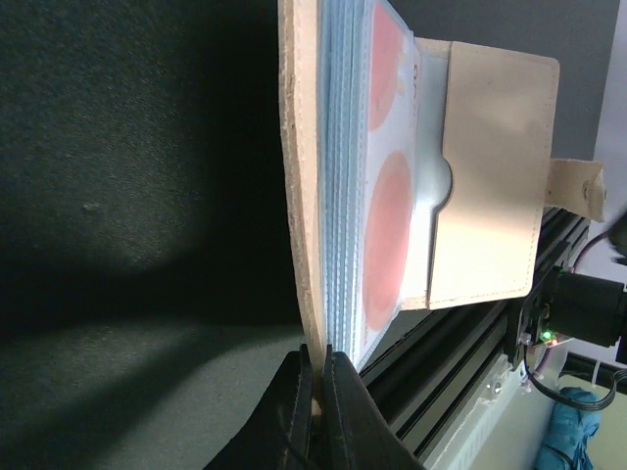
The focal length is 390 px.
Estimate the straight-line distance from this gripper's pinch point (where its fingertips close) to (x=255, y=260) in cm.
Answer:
3.4

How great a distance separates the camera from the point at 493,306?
0.29 m

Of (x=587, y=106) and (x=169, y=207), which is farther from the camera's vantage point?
(x=587, y=106)

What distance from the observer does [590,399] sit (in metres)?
0.66

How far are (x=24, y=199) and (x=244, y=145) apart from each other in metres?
0.05

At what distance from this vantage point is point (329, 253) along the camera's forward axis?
9.2cm

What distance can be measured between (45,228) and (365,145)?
69mm

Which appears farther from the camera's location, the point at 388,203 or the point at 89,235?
the point at 388,203

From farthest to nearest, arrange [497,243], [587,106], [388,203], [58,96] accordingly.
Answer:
[587,106]
[497,243]
[388,203]
[58,96]

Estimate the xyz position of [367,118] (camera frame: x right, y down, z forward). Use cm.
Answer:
(1.3, -2.9, 9.3)

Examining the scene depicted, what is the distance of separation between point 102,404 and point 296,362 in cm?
4.3

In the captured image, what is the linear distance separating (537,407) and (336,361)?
1.903ft

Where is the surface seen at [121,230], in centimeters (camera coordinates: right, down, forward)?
(-3.9, -0.2, 7.8)

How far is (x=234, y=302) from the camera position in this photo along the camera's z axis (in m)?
0.10

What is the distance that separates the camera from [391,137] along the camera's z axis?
4.22 inches

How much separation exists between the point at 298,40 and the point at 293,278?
2.70 inches

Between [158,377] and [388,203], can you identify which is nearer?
[158,377]

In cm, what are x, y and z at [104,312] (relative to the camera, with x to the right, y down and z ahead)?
(-4.3, 1.5, 7.9)

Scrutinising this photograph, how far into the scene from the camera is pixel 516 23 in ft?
0.73

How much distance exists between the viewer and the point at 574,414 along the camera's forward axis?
658mm

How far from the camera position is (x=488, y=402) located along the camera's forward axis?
30.4 cm

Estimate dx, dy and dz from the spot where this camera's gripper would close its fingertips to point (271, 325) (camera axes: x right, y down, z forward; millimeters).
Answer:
(-13, -7, 20)

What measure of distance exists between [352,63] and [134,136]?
0.05 m

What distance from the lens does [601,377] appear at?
0.64 m

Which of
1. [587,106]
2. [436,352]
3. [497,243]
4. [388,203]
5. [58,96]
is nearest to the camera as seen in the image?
[58,96]

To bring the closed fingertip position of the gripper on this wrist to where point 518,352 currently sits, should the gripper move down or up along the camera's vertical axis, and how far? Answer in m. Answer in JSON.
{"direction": "down", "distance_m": 0.067}

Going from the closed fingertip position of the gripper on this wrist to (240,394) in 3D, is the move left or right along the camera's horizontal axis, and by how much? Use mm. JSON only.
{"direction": "left", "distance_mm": 22}
